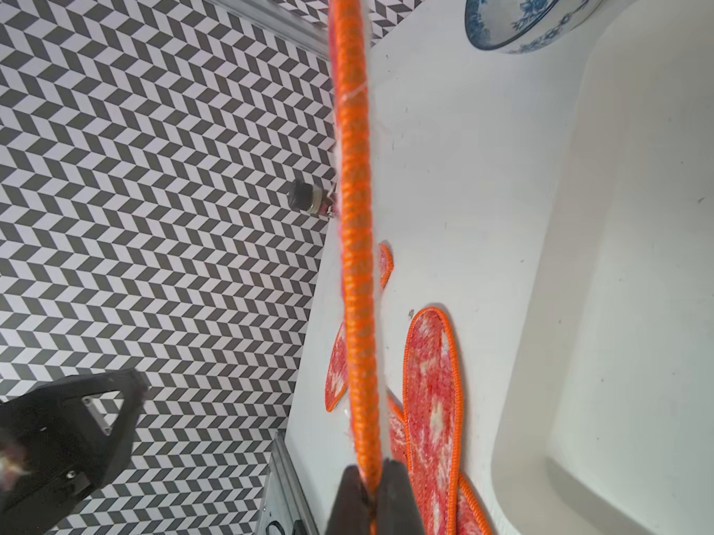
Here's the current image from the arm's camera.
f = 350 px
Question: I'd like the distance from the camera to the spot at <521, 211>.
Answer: Around 0.274 m

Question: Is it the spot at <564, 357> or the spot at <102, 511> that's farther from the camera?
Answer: The spot at <102, 511>

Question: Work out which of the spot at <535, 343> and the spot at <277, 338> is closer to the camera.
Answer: The spot at <535, 343>

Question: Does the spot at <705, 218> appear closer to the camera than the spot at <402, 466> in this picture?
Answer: Nope

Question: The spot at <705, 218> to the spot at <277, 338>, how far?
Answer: Around 0.625 m

